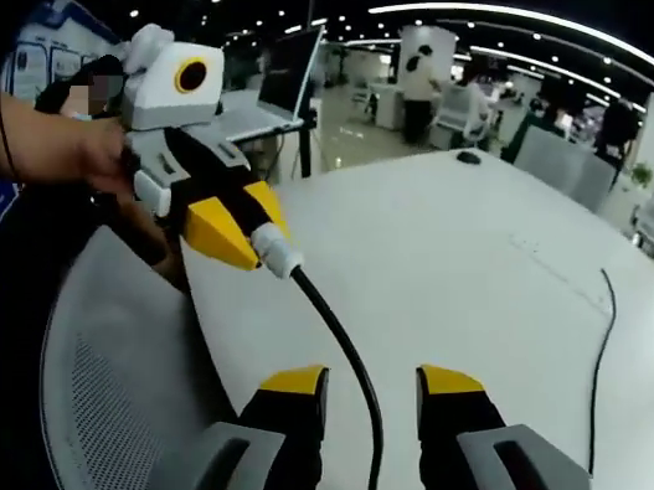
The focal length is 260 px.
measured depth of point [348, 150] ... 3172 mm.
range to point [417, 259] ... 420 mm.
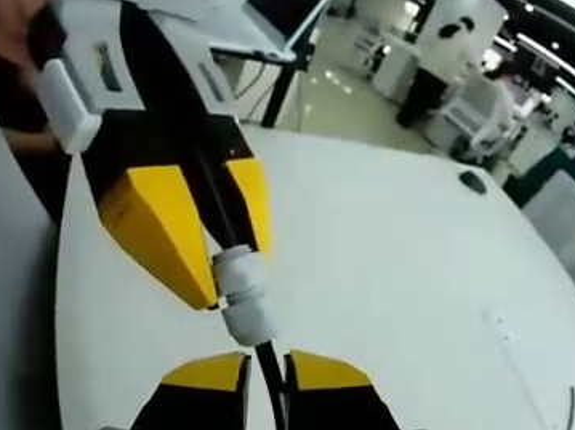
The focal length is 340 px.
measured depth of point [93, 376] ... 219 mm.
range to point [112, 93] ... 96 mm.
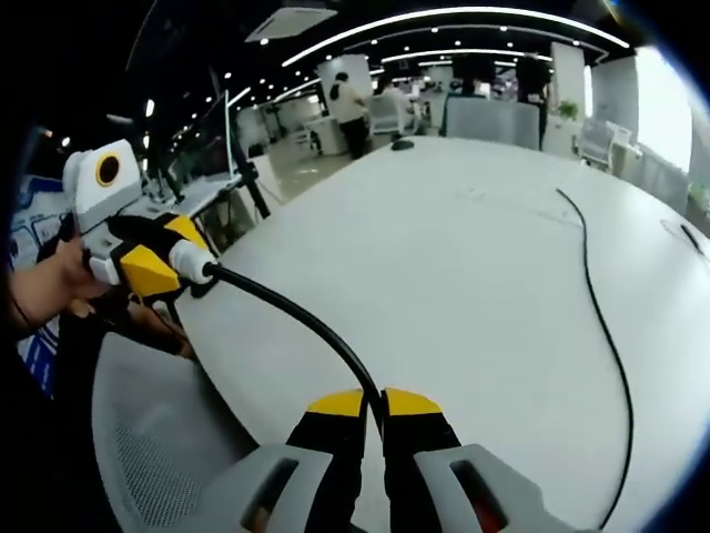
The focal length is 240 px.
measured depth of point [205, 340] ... 321 mm.
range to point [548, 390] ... 168 mm.
